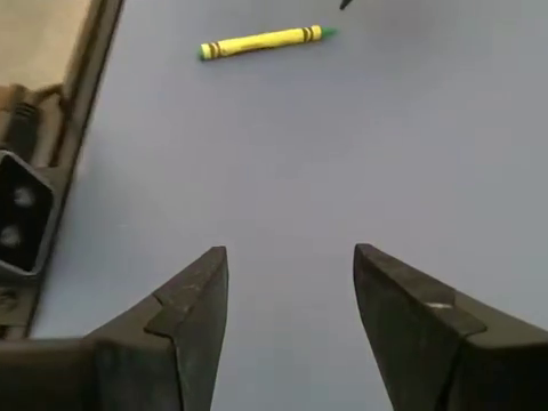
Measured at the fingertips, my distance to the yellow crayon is 18.0cm.
